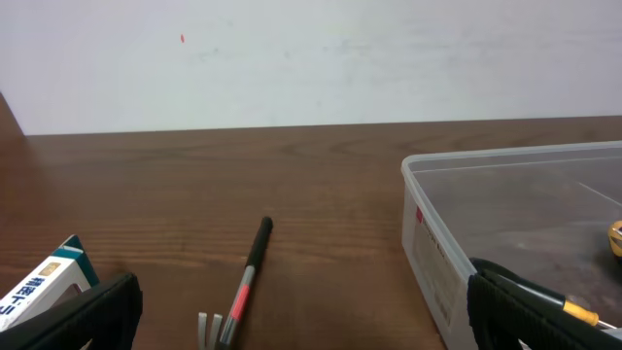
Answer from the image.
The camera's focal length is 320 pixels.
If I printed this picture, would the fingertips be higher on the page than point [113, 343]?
Yes

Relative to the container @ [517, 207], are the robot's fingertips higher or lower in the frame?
Lower

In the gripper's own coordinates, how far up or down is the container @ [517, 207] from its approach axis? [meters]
Down 0.12 meters

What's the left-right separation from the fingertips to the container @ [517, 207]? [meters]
Right 0.23 meters

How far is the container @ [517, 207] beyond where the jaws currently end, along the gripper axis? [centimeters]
24 centimeters

